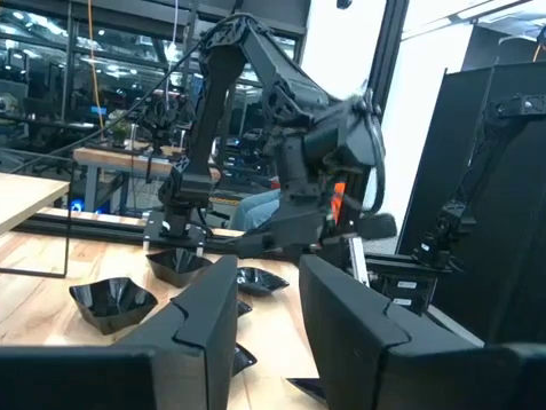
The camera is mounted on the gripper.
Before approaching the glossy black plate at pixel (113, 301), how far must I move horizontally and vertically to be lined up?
178 mm to the left; 231 mm down
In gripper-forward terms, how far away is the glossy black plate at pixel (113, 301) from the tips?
~332 mm
